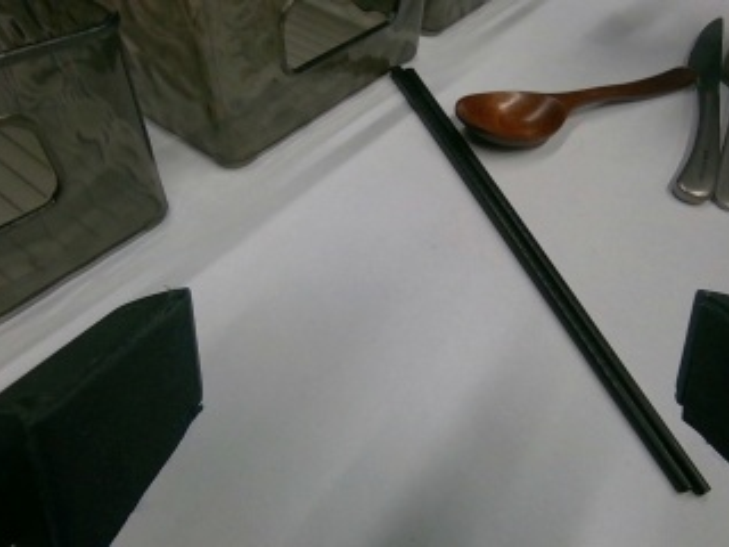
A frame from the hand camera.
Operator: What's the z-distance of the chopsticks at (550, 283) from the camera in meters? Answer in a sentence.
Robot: The depth at the chopsticks at (550, 283) is 0.191 m.
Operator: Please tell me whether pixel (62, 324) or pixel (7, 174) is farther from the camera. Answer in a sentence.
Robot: Depth comparison of pixel (62, 324) and pixel (7, 174): the farther is pixel (7, 174).
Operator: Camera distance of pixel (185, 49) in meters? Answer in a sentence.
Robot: Pixel (185, 49) lies at roughly 0.185 m from the camera.
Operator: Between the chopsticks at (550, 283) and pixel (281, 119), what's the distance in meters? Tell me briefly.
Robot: Straight-line distance, the chopsticks at (550, 283) to pixel (281, 119): 0.137 m.
